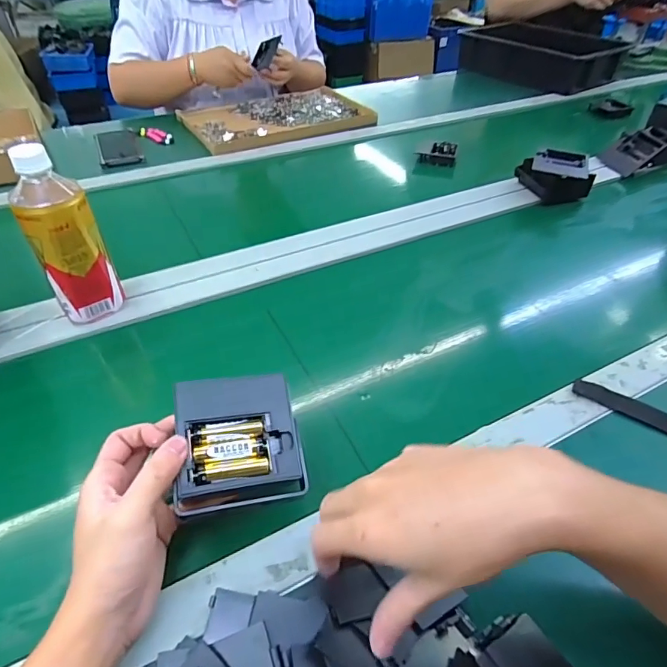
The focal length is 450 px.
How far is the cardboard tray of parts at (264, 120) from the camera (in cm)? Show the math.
Opposite edges: (195, 137), (370, 107)
Real span ≈ 40.0 cm
Span in the image = √((370 - 195)² + (137 - 107)²) = 178 px
Distance from the camera = focal length · real span / span in the image = 450 · 40.0 / 178 = 101.1 cm
